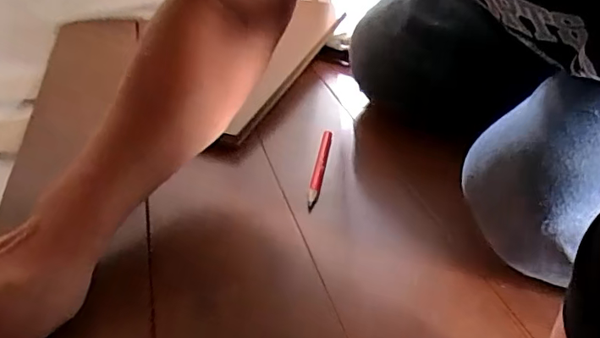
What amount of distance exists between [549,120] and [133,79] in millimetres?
307

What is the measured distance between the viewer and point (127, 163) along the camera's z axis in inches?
15.18

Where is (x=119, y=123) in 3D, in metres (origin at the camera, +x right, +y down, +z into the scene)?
(-0.138, -0.035, 0.385)

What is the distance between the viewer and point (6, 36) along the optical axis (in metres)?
1.023

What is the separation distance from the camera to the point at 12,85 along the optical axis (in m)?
1.003

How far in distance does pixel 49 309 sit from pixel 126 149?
12.4cm

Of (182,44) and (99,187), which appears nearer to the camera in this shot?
(99,187)

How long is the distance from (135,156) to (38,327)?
0.445ft

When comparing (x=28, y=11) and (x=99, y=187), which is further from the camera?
(x=28, y=11)

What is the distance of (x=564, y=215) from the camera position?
0.307m

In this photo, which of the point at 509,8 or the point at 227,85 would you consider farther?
the point at 227,85

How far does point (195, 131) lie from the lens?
1.403ft

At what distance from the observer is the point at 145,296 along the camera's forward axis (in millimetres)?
391

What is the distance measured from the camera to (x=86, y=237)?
358 mm

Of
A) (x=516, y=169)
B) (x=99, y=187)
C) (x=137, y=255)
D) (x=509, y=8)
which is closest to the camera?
(x=509, y=8)

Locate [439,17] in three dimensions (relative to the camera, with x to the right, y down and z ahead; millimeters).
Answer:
(158, -171, 554)

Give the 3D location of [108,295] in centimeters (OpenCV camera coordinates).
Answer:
(-14.4, 9.5, 37.9)

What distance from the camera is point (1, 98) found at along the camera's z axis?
3.166 ft

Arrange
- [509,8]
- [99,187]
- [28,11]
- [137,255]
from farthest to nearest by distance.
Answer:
1. [28,11]
2. [137,255]
3. [99,187]
4. [509,8]

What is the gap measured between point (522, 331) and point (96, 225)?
31.4 centimetres

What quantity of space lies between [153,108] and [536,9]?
0.284m

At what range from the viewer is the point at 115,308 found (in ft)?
1.239

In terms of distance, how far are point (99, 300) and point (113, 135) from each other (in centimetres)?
12.3
